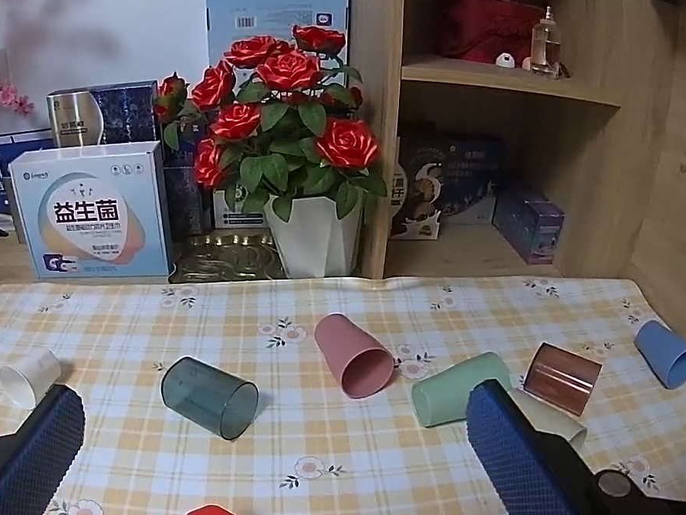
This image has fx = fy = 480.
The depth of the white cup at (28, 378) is 19.9 inches.
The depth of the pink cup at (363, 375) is 22.8 inches.
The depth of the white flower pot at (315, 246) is 29.3 inches.
